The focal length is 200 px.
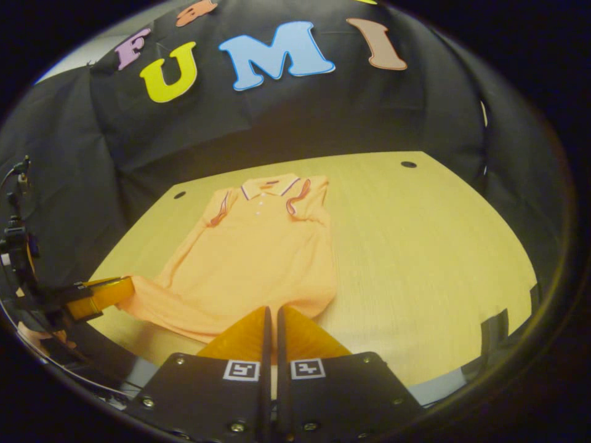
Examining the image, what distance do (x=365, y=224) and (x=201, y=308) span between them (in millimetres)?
341

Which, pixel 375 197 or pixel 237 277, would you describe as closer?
pixel 237 277

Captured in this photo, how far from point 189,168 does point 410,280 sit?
0.878 m

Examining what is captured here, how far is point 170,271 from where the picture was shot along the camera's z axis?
323 millimetres

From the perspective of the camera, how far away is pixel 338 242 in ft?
1.135

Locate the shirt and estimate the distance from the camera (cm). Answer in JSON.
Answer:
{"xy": [253, 258], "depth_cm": 34.1}

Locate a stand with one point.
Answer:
(16, 246)

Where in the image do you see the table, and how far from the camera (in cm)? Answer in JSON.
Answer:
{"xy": [431, 246], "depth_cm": 29.3}

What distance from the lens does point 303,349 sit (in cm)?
8.5

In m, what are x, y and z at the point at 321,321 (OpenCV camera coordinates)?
(0.038, 0.150, 0.230)

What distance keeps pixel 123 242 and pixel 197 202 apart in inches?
12.15

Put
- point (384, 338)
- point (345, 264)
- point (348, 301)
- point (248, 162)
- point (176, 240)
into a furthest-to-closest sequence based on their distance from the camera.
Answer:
1. point (248, 162)
2. point (176, 240)
3. point (345, 264)
4. point (348, 301)
5. point (384, 338)

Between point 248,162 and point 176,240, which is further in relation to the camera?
point 248,162

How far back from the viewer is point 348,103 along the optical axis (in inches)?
20.95

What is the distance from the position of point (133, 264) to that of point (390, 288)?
0.561m

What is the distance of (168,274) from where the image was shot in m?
0.316

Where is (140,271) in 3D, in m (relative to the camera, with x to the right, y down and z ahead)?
(-0.359, 0.132, 0.341)

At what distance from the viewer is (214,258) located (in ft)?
1.156

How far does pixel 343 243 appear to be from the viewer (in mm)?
343

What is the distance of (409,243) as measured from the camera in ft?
1.018
